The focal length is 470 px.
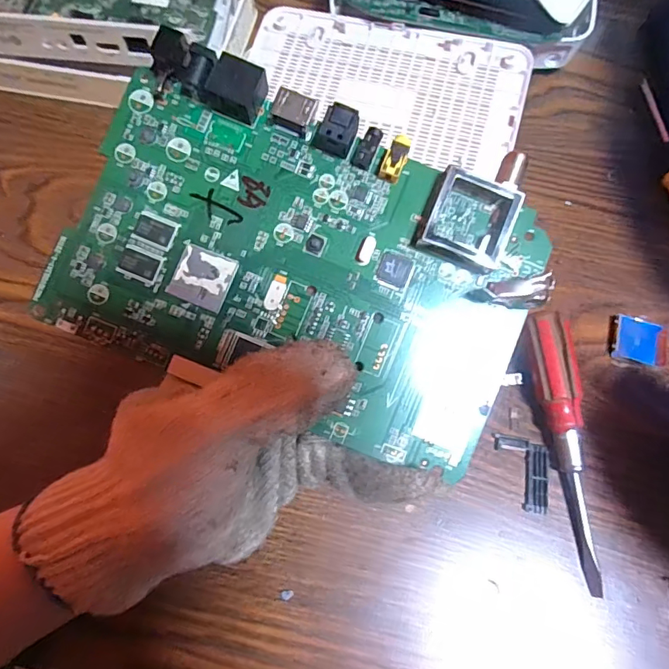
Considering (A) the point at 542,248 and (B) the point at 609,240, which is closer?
(A) the point at 542,248

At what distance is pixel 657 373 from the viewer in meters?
0.269

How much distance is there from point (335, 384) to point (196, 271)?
0.064 meters

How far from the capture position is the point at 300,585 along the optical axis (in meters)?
0.235

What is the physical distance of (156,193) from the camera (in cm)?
16.7

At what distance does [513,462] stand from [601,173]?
0.673ft

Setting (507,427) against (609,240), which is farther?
(609,240)

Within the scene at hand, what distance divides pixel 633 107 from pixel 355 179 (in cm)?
26.9

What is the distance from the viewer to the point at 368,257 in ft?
0.557

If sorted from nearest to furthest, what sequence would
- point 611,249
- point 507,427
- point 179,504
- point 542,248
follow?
1. point 179,504
2. point 542,248
3. point 507,427
4. point 611,249

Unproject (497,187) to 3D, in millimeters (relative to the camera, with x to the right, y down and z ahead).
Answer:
(57, -51, 162)

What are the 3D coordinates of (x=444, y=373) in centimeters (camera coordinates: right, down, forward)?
(4.0, 1.4, 16.9)

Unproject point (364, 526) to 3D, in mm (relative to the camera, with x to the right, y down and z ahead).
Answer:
(15, 99, 243)

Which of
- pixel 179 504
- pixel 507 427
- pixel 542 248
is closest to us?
pixel 179 504

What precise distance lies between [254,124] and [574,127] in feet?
0.853

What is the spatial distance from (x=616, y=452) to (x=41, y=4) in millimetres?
452

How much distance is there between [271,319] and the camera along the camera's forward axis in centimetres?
16.8

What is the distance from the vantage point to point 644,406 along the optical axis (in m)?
0.265

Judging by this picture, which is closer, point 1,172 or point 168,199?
point 168,199

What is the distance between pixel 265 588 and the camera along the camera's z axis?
0.765ft

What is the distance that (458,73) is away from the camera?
0.294 meters

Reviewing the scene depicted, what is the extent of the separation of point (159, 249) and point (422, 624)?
0.686 feet

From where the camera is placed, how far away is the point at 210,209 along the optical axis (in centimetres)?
16.8
